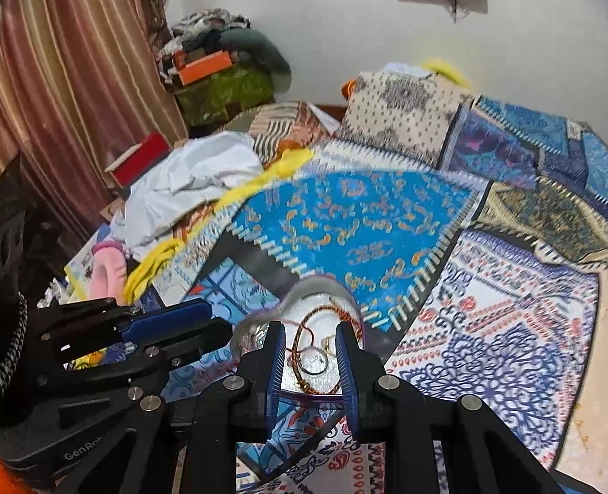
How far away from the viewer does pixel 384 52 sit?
3.522 ft

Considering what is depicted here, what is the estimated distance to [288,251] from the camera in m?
0.26

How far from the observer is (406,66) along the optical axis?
55.8 centimetres

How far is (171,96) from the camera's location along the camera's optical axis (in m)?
1.39

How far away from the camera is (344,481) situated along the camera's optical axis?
0.353 ft

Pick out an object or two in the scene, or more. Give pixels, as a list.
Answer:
- striped curtain (62, 81)
- thin ring (314, 360)
- clear heart-shaped dish (315, 283)
- red-brown cord necklace (303, 331)

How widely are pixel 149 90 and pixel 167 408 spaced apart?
6.053 feet

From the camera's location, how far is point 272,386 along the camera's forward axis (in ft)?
0.26

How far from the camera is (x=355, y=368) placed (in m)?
0.08

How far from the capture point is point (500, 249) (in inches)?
8.60

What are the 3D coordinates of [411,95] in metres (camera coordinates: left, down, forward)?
(-0.210, -0.303, 0.453)

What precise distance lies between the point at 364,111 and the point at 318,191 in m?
0.31

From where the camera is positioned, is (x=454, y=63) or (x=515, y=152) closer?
(x=515, y=152)

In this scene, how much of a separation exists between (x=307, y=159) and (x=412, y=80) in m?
0.29

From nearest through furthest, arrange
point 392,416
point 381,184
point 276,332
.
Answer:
point 392,416 → point 276,332 → point 381,184

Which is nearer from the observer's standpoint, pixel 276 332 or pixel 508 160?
pixel 276 332

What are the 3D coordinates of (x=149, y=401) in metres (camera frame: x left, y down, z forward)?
(0.047, 0.046, 0.064)

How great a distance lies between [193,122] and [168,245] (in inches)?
51.15
